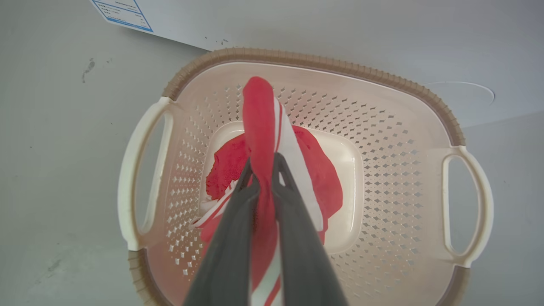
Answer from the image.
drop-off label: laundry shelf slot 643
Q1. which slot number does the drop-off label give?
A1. The label gives slot 643.

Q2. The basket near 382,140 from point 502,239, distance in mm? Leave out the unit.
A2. 357

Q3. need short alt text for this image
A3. Gripper with red and white cloth over a laundry basket

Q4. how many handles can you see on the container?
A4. Two handles

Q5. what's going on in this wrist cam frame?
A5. The gripper is over a pale plastic laundry basket on a grey floor, with red and white fabric between its fingers and in the basket.

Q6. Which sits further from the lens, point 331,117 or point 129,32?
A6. point 129,32

